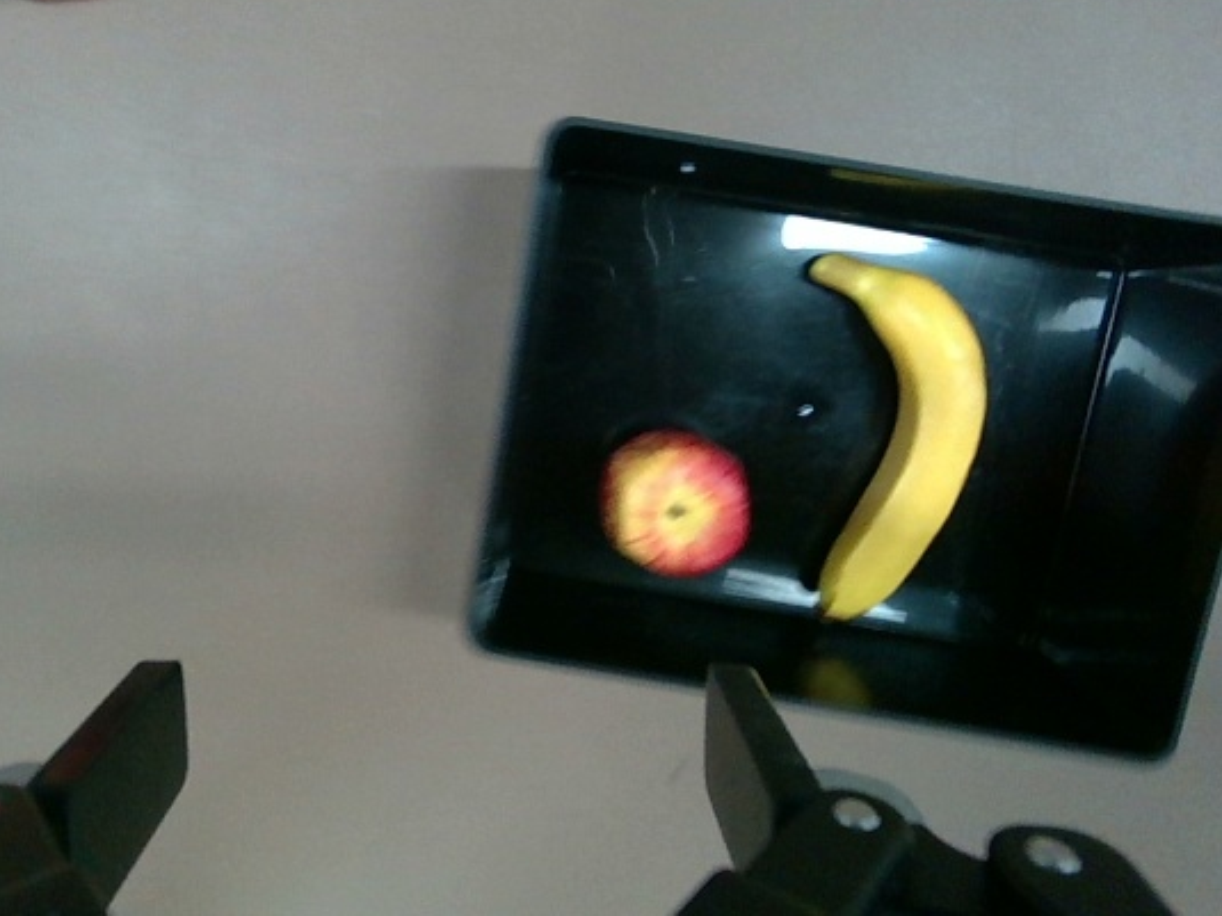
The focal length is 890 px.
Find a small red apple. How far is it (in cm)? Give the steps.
Location: (677, 501)
Endpoints: (601, 503), (750, 503)
Span in pixels = 750 - 601 = 149 px
Real span ~ 7.1 cm
Depth = focal length * real span / span in pixels = 890 * 7.1 / 149 = 42.4 cm
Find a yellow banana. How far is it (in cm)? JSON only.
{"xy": [914, 437], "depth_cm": 43.9}
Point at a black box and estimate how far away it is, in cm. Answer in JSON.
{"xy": [560, 389], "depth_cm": 48.4}
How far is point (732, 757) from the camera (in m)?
0.13
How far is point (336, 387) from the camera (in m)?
0.49
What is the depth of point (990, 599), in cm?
48.3
